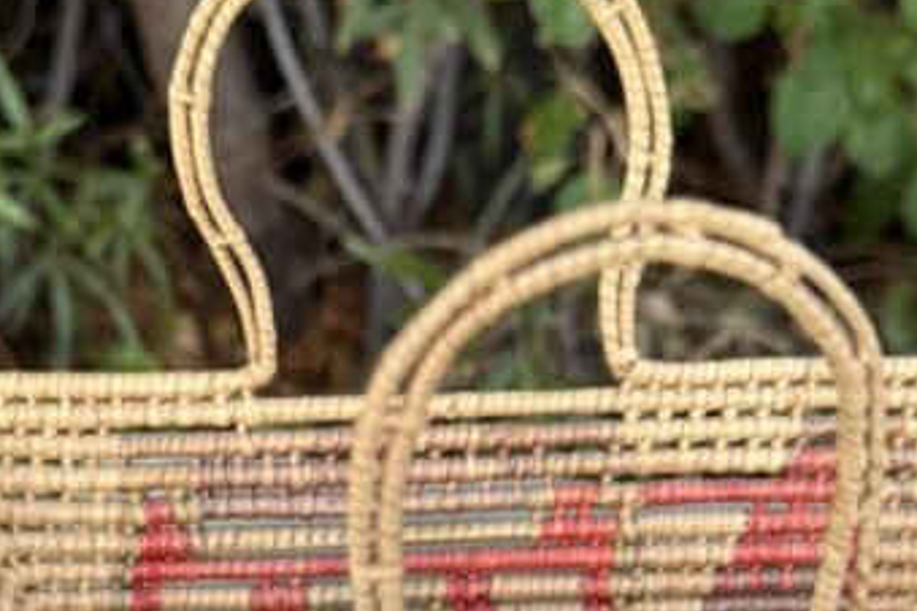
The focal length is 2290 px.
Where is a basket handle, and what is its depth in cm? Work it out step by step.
Position in the image: (536, 279)
Endpoints: (347, 528), (872, 333)
Span in pixels = sqrt((872 - 347)**2 + (528 - 333)**2) = 560 px
Physical span ~ 11.2 cm
Depth = focal length * physical span / span in pixels = 2290 * 11.2 / 560 = 45.8 cm
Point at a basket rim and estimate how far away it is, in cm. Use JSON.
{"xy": [512, 398], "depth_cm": 60.1}
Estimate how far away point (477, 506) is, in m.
0.610
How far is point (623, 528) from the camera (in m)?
0.612
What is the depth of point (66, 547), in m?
0.610
